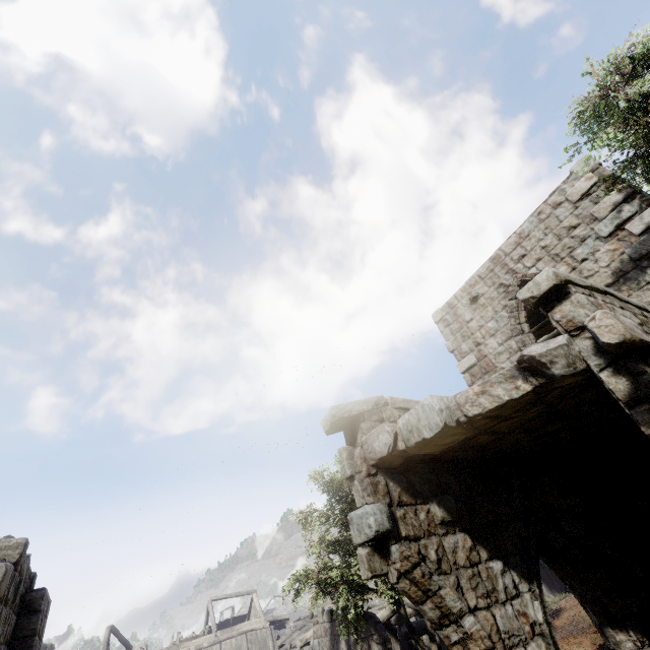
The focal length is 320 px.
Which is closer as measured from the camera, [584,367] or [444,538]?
[584,367]

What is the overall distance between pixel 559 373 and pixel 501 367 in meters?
6.23

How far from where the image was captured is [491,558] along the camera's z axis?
461cm

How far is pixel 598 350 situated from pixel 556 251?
6.38 meters

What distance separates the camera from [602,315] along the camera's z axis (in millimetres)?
3088

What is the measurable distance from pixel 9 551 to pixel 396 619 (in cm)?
1680

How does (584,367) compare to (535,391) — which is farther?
(535,391)

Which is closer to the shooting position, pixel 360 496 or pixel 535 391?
pixel 535 391

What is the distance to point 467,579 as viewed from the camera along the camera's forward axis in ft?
13.9

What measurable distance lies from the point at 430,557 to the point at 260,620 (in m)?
38.8

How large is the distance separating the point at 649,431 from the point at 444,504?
2784 millimetres

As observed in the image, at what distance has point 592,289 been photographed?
3982mm

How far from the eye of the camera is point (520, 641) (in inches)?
158

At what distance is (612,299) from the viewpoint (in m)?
4.24

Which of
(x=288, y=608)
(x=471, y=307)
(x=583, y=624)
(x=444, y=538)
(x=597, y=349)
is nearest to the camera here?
(x=597, y=349)

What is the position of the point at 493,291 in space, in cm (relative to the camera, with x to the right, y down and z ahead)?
(506, -99, 978)

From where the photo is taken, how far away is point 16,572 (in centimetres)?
548

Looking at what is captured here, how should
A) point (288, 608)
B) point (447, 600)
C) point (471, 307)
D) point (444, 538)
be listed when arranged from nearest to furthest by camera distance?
point (447, 600) → point (444, 538) → point (471, 307) → point (288, 608)

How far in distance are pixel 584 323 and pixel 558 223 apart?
6.76 metres

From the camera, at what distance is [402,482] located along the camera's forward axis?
4.78 m

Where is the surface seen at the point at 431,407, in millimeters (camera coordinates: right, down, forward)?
(1356, 1058, 4152)

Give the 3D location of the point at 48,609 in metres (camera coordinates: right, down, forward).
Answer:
(-6.14, 6.32, 7.21)

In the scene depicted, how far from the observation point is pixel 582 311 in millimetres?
3477
